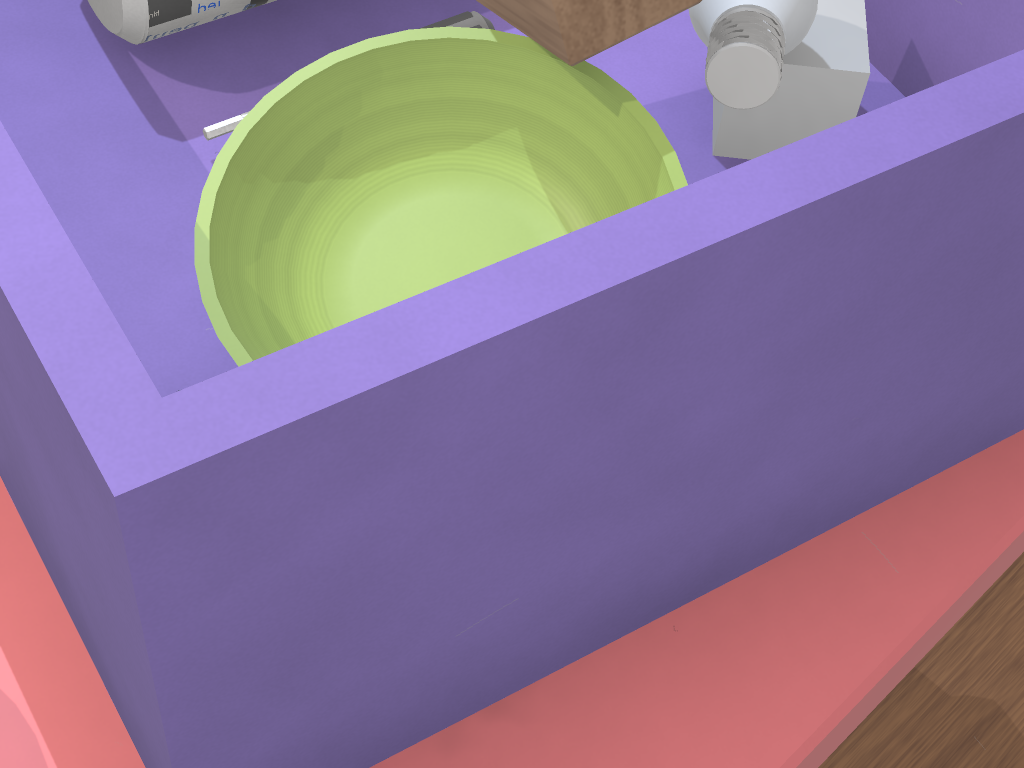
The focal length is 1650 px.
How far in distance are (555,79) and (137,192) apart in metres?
0.11

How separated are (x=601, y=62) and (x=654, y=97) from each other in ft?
0.06

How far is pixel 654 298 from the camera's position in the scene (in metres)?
0.24

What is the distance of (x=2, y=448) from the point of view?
31.8cm

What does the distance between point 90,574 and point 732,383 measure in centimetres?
11.0

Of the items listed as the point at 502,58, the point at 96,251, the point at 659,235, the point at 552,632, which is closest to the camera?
the point at 659,235

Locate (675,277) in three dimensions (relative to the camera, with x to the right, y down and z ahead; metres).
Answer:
(0.024, -0.016, 0.241)

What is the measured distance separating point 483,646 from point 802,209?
104 millimetres

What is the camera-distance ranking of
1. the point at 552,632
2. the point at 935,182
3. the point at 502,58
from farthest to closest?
the point at 502,58 > the point at 552,632 > the point at 935,182

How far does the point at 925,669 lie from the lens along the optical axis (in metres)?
1.32

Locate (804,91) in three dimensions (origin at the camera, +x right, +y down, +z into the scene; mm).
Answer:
(71, -71, 399)

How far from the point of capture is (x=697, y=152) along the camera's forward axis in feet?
1.37

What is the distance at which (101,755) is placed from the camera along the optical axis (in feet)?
1.03

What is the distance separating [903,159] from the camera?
253 millimetres

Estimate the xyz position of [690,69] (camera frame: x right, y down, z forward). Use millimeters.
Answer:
(47, -83, 437)

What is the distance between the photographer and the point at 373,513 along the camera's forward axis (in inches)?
9.60

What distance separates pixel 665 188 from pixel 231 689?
0.14 metres

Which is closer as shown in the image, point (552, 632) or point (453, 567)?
point (453, 567)

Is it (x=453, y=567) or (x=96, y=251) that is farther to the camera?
(x=96, y=251)

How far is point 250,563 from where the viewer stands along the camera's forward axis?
235mm

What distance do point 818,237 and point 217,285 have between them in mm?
130

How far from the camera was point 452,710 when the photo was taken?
12.43 inches
